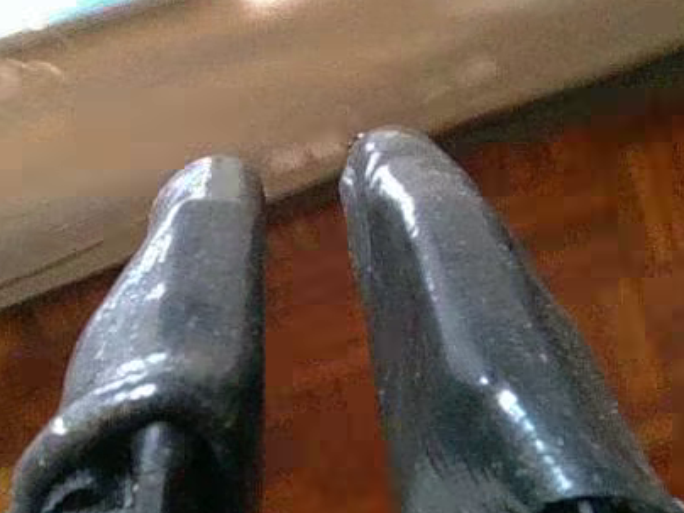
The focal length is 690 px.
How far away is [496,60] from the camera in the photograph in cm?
31.7

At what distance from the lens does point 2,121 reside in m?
0.240

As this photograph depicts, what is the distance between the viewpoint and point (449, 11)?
11.39 inches

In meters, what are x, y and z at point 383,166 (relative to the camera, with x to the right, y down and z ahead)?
(0.005, -0.011, 0.083)

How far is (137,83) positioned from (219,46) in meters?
0.034

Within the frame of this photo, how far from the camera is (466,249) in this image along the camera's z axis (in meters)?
0.067

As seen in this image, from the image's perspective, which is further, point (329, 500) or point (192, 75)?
point (329, 500)

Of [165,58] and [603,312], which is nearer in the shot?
[165,58]

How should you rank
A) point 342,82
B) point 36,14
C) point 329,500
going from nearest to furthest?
point 36,14 < point 342,82 < point 329,500

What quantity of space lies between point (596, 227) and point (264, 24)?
24.95 inches

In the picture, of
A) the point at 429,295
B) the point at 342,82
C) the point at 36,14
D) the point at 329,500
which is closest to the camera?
the point at 429,295

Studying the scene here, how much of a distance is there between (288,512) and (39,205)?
55.5 cm

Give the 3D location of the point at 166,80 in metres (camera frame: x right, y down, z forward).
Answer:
(-0.069, -0.068, 0.259)

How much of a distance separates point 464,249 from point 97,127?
0.226 metres

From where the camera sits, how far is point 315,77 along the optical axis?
290 millimetres

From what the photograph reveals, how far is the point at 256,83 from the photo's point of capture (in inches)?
11.00

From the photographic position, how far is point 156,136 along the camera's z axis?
274 millimetres

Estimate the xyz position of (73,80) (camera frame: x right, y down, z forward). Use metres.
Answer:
(-0.099, -0.064, 0.241)

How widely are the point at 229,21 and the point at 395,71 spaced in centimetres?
8.2

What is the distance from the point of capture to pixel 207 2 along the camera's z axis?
0.246 meters

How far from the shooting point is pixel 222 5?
25.0cm

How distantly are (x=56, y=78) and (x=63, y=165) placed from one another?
39 millimetres
